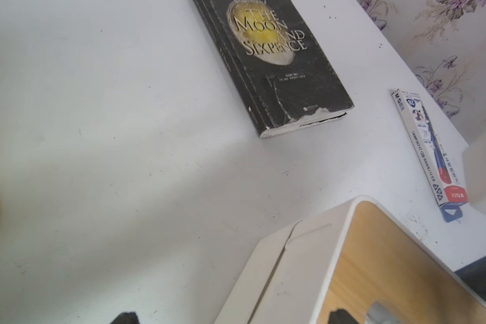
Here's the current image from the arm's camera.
The left/right displacement of the dark book relative to the tool tip is 2.7 inches right.
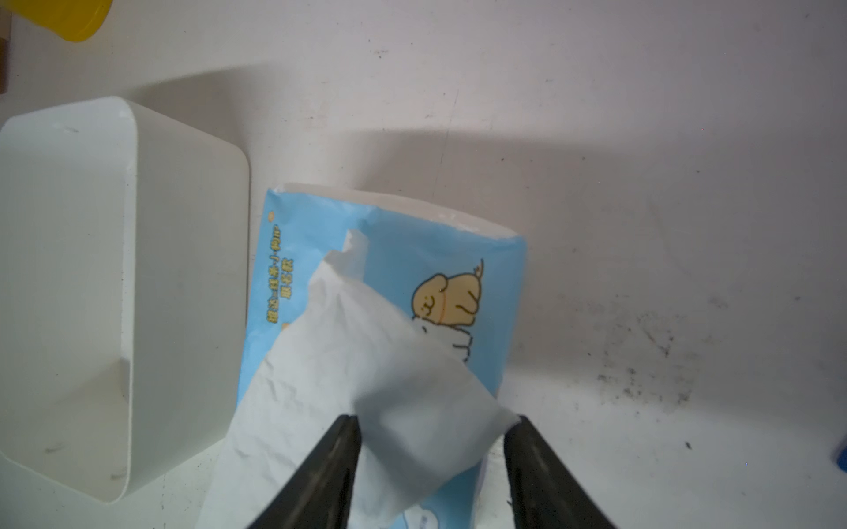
The left/right displacement of the tissue paper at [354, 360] relative to the tool tip is 0.9 inches left.
